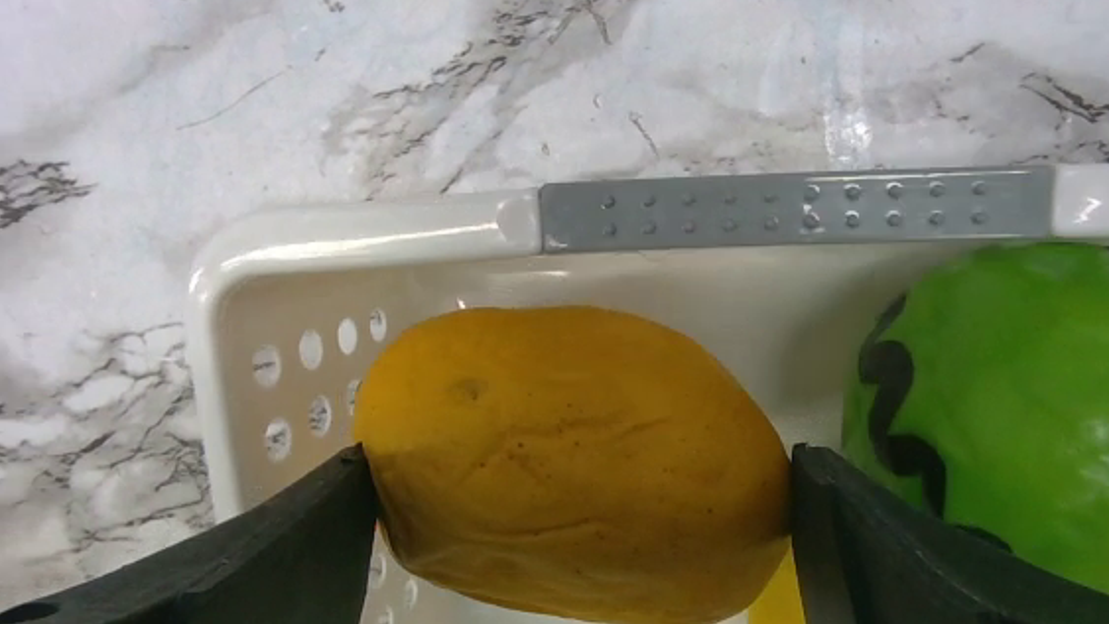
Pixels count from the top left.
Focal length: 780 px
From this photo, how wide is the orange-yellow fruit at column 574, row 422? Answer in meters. 0.078
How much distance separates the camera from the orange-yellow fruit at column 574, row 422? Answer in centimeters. 12.9
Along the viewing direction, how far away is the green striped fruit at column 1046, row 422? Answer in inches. 5.0
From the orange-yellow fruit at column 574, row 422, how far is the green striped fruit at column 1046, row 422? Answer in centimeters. 7.9
